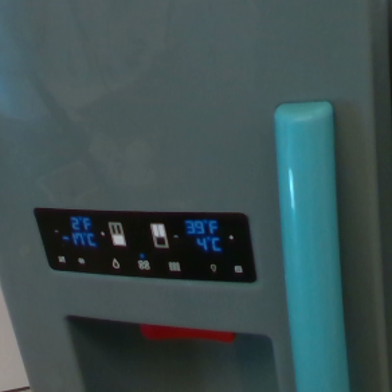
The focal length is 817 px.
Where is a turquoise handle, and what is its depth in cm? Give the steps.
Position in the image: (317, 325)
Edges: (289, 323), (344, 320)
Span in the image = √((344 - 289)² + (323 - 320)²) = 55 px
Real span ≈ 1.8 cm
Depth = focal length × real span / span in the image = 817 × 1.8 / 55 = 26.7 cm
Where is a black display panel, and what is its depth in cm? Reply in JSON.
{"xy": [142, 244], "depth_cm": 30.3}
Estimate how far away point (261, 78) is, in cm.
25.5
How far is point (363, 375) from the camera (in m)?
0.298
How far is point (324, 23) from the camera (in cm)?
24.0
